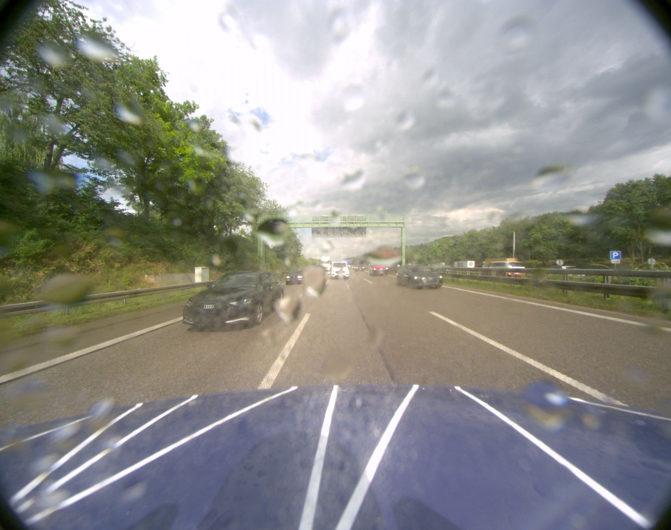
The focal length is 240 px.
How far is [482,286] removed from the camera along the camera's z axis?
13.2 meters

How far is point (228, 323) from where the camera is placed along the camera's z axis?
5.40m

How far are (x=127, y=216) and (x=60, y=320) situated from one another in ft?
46.8

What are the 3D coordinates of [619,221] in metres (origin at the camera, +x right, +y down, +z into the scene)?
(51.17, -8.26, 42.72)

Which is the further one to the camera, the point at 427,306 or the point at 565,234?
the point at 565,234

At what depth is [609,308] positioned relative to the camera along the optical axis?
6864 millimetres

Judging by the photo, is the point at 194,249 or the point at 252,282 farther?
the point at 194,249

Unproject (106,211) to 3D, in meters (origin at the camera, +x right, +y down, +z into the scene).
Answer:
(-15.02, -3.69, 15.36)

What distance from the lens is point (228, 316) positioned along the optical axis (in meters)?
5.44

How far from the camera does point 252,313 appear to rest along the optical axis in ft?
19.6

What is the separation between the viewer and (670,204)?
3428 cm

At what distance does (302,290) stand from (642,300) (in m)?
14.3

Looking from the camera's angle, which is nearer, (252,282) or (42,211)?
(252,282)

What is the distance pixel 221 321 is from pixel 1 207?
14468 mm

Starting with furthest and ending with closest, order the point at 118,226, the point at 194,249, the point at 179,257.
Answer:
the point at 194,249
the point at 179,257
the point at 118,226

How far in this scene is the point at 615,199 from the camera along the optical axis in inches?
1774

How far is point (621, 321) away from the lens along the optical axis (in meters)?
6.24

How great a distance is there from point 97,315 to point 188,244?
49.2 ft

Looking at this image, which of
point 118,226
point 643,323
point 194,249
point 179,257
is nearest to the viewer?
point 643,323

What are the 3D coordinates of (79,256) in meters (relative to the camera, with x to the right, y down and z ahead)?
(-13.18, -0.57, 12.09)

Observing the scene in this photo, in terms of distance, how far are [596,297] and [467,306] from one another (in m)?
3.59

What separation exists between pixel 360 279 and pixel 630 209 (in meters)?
58.6

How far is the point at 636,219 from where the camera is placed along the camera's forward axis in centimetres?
4198
